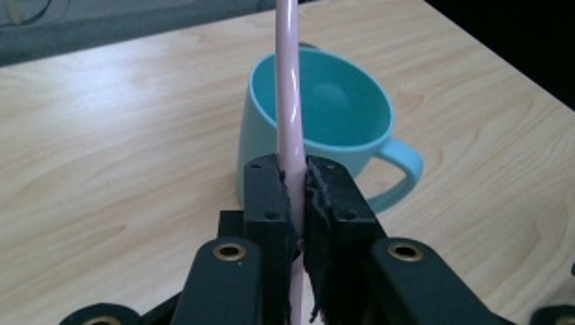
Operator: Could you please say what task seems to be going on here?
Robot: Moving a gripped pink stick, perhaps into the mug.
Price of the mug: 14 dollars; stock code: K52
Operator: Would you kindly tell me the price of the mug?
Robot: 14 dollars
Operator: What distance is the surface at [171, 109] from the camera at, in inches? Number only.
Robot: 13.5
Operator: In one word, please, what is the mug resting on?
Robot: Table
Operator: Can you tell how far the surface at [130, 144] is from the camera, in inches? Number only.
Robot: 12.1
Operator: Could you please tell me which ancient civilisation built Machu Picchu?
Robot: Machu Picchu was built by the Inca.
Operator: What's the length of the vector from the handle at [291, 148] to the surface at [437, 279], in inches? Number only.
Robot: 1.8
Operator: Which has the larger distance to the camera, the handle at [291, 148] or the surface at [459, 240]?
Robot: surface at [459, 240]
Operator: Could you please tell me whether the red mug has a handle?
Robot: Yes, but the mug is blue-green.
